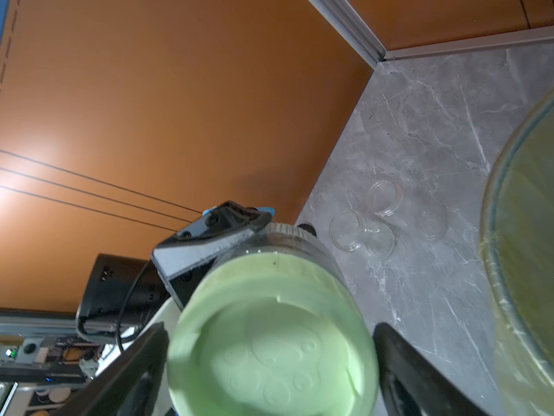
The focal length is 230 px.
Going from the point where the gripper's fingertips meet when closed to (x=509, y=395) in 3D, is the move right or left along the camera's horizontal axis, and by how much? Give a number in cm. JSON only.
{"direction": "right", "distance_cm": 14.3}

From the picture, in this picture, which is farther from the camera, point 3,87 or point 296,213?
point 296,213

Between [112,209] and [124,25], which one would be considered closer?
[124,25]

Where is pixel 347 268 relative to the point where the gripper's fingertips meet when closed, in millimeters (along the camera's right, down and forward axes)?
(174, 88, 486)

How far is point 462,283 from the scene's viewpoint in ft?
1.310

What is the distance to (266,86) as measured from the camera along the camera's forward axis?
62.2 centimetres

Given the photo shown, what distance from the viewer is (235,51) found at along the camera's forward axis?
0.558 metres

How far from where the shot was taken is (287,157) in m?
0.732

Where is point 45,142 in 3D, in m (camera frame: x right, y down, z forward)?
(-0.493, -0.129, 0.473)

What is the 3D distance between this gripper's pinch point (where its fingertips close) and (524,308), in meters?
0.170

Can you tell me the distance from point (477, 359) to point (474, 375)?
2.3cm

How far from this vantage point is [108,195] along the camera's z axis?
0.564m

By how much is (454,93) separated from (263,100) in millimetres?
433

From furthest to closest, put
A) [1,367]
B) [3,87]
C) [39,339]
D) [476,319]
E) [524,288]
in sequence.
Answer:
[39,339]
[1,367]
[3,87]
[476,319]
[524,288]

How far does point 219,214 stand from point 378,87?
675 millimetres

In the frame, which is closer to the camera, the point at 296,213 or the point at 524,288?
the point at 524,288

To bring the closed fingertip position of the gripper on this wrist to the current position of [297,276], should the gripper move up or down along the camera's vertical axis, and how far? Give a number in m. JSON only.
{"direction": "up", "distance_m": 0.028}

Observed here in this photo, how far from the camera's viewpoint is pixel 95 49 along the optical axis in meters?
0.451

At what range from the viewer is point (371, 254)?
0.543 meters

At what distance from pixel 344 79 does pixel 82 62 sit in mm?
660

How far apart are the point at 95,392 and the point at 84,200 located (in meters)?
0.643

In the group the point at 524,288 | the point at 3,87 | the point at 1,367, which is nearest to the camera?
the point at 524,288

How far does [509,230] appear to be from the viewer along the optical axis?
6.75 inches

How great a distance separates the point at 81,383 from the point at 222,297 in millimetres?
745

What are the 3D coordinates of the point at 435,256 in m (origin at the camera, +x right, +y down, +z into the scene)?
(0.290, 0.082, 0.440)

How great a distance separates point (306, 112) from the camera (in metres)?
0.700

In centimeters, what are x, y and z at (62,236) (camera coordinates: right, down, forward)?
(-53.0, 6.5, 55.5)
